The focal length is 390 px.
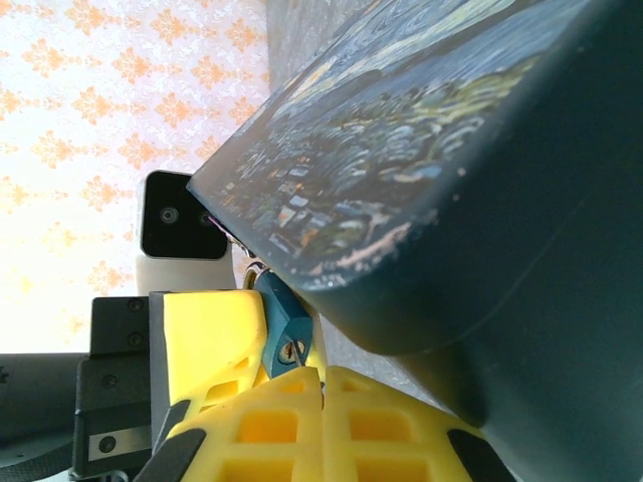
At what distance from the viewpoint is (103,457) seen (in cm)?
15.2

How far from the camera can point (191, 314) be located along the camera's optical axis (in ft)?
0.397

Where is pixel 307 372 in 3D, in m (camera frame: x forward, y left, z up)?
(0.085, 0.004, -0.029)

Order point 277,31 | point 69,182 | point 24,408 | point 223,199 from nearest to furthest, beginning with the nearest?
1. point 223,199
2. point 24,408
3. point 277,31
4. point 69,182

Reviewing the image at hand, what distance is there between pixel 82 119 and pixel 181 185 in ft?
1.891

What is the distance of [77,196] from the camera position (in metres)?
0.635

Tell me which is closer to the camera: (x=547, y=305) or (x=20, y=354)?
(x=547, y=305)

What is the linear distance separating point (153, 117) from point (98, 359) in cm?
60.6

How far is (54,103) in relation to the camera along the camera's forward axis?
2.027ft

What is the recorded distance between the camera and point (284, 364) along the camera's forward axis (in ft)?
0.372

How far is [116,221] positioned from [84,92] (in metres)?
0.213

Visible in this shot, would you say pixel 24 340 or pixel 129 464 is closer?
pixel 129 464

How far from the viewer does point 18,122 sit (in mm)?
603

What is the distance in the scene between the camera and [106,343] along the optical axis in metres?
0.158

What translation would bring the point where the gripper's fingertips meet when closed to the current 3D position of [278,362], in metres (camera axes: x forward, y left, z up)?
(0.019, 0.014, 0.000)

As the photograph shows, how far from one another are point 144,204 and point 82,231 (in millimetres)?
559

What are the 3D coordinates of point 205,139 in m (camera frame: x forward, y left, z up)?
(0.699, 0.214, 0.176)

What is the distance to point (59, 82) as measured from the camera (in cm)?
61.9

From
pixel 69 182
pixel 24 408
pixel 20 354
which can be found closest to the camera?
pixel 24 408

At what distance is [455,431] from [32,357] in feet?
0.768

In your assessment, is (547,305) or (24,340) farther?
(24,340)

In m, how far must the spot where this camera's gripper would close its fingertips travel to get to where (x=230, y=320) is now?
0.038

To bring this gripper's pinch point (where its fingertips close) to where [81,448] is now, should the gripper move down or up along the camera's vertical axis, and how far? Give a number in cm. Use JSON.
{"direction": "down", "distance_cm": 4.5}

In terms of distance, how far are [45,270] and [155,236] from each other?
58.1 centimetres

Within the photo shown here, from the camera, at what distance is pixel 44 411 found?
0.194 metres

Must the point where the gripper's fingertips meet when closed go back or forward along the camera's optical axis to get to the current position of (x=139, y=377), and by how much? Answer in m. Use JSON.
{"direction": "forward", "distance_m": 0.067}

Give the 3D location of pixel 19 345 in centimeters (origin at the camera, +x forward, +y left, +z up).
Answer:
(61.8, 48.7, -17.2)
